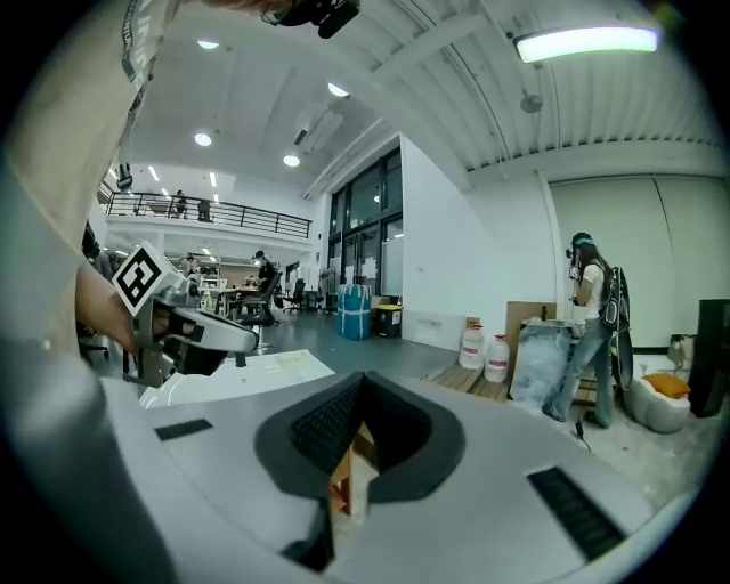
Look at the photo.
In this photo, of point (495, 219) and point (298, 234), the more distant one is point (298, 234).
In this photo, of point (376, 134) and point (464, 209), the more distant one is point (376, 134).
In this photo, of point (292, 193) and point (381, 173), the more distant one is point (292, 193).
Seen from the camera, point (391, 361) lies at a depth of 1.9 m.
